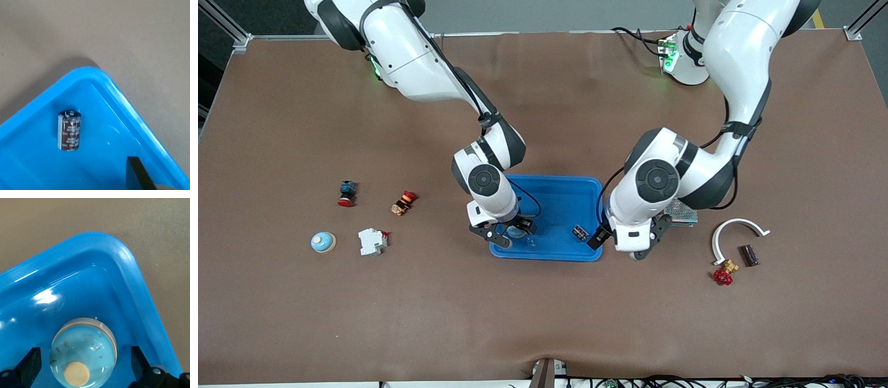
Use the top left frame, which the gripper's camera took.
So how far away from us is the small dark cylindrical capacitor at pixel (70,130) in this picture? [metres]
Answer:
0.300 metres
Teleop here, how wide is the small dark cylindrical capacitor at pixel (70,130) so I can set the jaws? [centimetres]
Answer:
2.8 centimetres
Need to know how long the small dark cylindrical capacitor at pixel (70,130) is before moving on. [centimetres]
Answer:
5.2 centimetres
